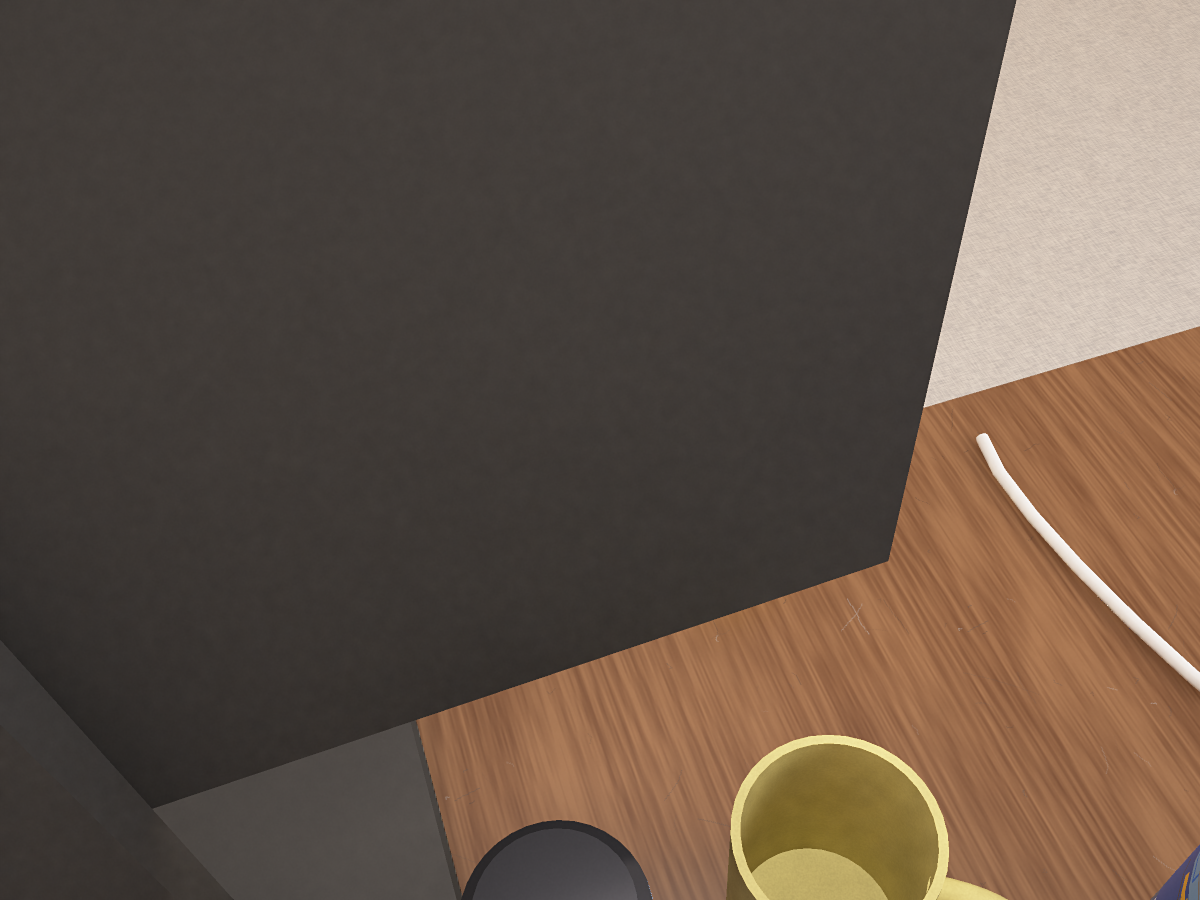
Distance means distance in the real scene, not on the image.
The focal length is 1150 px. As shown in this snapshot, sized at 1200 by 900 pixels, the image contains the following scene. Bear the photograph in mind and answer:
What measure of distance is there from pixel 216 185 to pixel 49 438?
0.07m

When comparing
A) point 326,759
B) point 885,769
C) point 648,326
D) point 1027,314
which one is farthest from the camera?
point 1027,314

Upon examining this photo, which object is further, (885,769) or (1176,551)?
(1176,551)

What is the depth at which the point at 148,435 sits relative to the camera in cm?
26.1

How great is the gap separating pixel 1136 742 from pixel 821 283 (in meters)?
0.28

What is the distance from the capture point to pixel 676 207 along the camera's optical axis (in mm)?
264

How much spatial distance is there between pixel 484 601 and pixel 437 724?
0.16 m

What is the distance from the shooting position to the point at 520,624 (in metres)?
0.37

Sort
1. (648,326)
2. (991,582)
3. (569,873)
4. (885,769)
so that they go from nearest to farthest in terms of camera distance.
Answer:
(648,326)
(569,873)
(885,769)
(991,582)

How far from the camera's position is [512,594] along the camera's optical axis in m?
0.35

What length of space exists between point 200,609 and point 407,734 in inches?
7.32

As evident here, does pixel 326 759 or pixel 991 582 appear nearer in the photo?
pixel 326 759

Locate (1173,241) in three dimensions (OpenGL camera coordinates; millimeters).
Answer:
(992, 361, -1994)

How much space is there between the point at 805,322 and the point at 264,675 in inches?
7.41

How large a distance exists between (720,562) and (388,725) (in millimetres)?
124

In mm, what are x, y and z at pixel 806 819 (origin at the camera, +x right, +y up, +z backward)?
(76, -135, -422)

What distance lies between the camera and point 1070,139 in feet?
7.20

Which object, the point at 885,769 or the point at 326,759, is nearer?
the point at 885,769

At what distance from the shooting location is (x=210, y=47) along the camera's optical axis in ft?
0.66

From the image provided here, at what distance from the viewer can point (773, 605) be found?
1.704 ft

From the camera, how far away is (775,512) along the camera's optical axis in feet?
1.22

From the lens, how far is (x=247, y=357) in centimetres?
25.4

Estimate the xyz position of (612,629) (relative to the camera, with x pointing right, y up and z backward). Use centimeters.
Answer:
(0.4, -6.1, -39.0)
